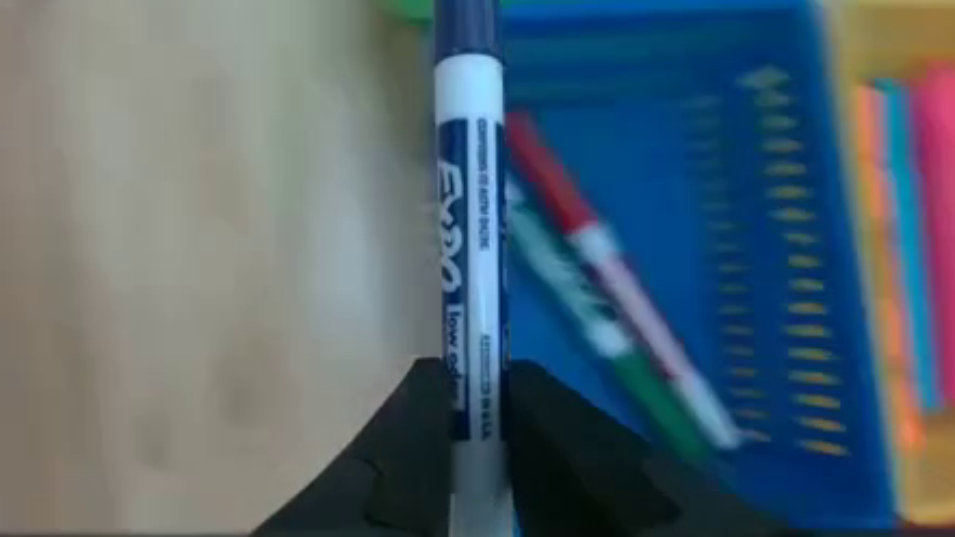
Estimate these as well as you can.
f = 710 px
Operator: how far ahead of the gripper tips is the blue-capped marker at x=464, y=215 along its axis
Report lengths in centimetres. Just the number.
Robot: 0.6
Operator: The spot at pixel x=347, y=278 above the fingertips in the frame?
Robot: yes
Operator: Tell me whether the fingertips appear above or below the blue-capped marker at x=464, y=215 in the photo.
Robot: below
